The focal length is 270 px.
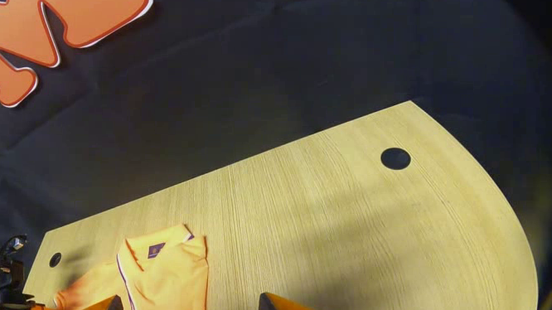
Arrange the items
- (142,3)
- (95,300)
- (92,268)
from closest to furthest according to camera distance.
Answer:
1. (142,3)
2. (95,300)
3. (92,268)

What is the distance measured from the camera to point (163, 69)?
367mm

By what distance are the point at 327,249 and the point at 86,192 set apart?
549 millimetres

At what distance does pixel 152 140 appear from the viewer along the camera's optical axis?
46.3 cm

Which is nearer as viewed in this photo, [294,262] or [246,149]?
[294,262]

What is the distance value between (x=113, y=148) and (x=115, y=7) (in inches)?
12.23

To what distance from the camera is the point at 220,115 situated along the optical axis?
462mm

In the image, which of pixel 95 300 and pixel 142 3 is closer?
pixel 142 3

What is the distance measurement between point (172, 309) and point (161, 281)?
0.065 metres

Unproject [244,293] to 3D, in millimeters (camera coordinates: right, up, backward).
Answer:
(-31, -209, -316)

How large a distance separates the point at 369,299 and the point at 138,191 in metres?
0.533

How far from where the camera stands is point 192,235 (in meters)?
0.428

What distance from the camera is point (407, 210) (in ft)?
1.144

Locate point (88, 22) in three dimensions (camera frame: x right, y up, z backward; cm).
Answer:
(-23.8, 23.2, -26.9)

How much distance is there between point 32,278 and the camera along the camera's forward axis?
0.407 meters

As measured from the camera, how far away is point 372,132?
0.501 metres

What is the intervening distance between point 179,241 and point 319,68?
0.414 m

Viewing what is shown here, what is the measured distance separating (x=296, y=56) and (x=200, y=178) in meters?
0.345

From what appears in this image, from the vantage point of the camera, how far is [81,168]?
458mm

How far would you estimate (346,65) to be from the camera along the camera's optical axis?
0.435m

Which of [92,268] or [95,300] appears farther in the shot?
[92,268]

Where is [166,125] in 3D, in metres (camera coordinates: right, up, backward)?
(-0.193, 0.064, -0.447)

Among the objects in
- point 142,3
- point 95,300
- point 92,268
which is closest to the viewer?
point 142,3
